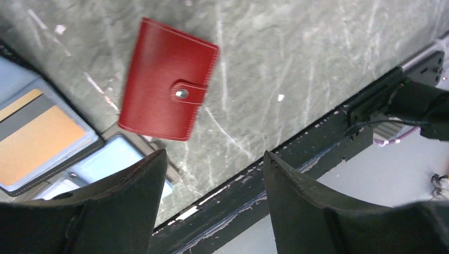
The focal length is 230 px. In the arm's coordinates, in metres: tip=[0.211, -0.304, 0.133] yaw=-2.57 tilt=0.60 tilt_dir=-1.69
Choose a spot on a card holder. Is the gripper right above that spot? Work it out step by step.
Card holder: pixel (173, 60)
Where the gripper would land: (180, 108)
Offset right in the image ~ -0.003 m
Offset up in the image ~ 0.046 m
Image right, in the arm's axes = (cos(yaw), sin(yaw)) = (cos(-2.57), sin(-2.57)) = (-0.841, -0.541)
Image up, in the arm's axes = (-sin(yaw), cos(yaw)) = (0.541, -0.841)
Move = offset right * image right + offset up * image up = -0.003 * (-0.841, -0.541) + 0.046 * (0.541, -0.841) = (0.027, -0.037) m
New position = tip + move = (0.211, -0.304) + (0.027, -0.037) = (0.238, -0.341) m
Length of the move = sqrt(0.027**2 + (-0.037)**2) = 0.046 m
Lined up (within 0.02 m)? 0.046 >= 0.02, so no
